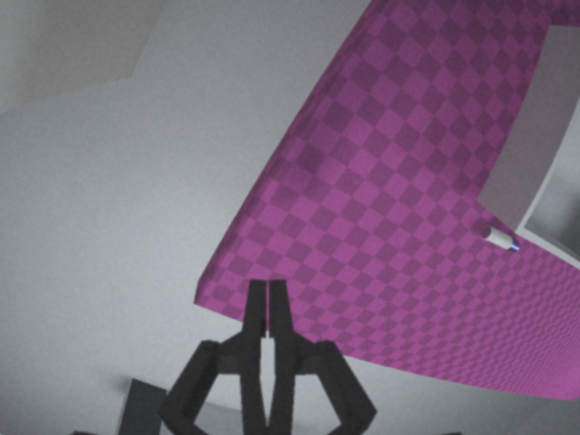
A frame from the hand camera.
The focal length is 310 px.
required lateral move for the battery: right
distance from fingertips to the surface at column 296, row 321: 83 mm
fingertip offset to the surface at column 548, row 310: right by 336 mm / down by 106 mm / forward by 58 mm
